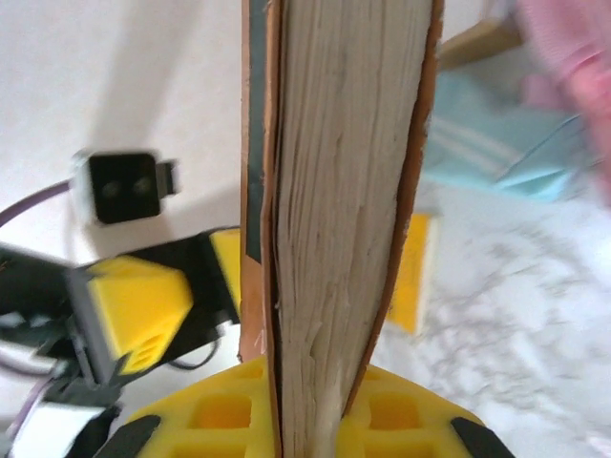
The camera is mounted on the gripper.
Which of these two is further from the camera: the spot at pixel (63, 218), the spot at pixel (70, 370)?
the spot at pixel (63, 218)
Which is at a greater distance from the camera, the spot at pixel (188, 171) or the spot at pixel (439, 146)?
the spot at pixel (188, 171)
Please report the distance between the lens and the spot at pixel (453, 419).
62 millimetres
